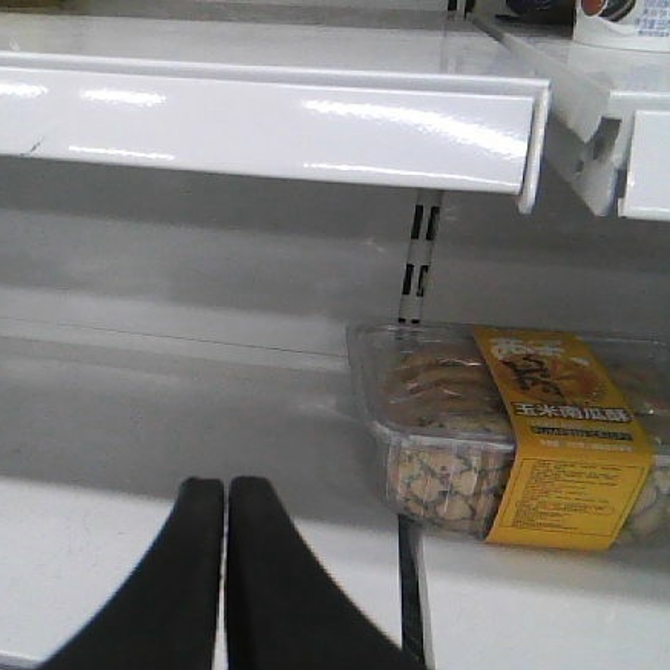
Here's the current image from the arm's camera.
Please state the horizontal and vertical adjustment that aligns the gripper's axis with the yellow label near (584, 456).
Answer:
right: 7.8 in and down: 5.5 in
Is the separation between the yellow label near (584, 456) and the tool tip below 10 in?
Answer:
no
